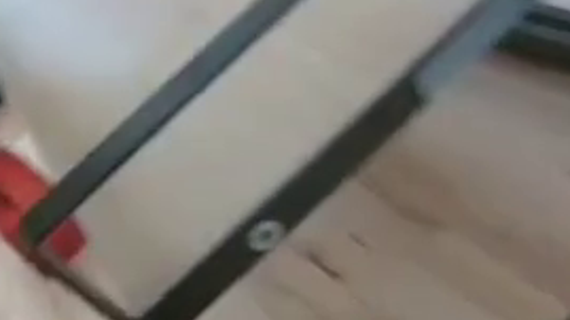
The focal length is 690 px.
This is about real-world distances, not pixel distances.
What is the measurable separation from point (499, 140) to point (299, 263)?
0.111 metres

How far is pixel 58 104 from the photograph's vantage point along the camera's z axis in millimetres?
250

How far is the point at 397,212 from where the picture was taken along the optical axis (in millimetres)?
335

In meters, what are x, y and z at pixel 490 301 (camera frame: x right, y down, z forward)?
(0.082, 0.057, 0.278)

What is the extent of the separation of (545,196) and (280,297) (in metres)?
0.128

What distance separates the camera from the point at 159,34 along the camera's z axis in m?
0.244

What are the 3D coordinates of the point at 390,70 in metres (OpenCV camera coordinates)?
(0.024, -0.020, 0.160)

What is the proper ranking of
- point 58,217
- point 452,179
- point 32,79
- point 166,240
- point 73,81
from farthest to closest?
point 452,179 > point 32,79 > point 73,81 > point 166,240 > point 58,217

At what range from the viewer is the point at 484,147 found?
0.336m

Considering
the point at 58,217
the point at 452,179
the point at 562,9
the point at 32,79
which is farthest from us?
the point at 562,9

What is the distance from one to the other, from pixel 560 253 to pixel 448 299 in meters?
0.047

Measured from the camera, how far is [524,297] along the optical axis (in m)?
0.271

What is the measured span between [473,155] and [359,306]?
9.2 centimetres

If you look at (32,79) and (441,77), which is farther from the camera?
(32,79)

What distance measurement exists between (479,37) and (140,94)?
107 millimetres

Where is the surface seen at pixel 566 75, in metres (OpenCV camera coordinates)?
(0.134, -0.039, 0.343)

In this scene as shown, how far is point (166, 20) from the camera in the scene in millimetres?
249

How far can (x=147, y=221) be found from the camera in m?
0.163

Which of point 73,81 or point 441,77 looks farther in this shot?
point 73,81

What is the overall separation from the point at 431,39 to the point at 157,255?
79mm

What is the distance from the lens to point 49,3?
0.335 meters

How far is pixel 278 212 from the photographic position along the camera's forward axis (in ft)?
0.503
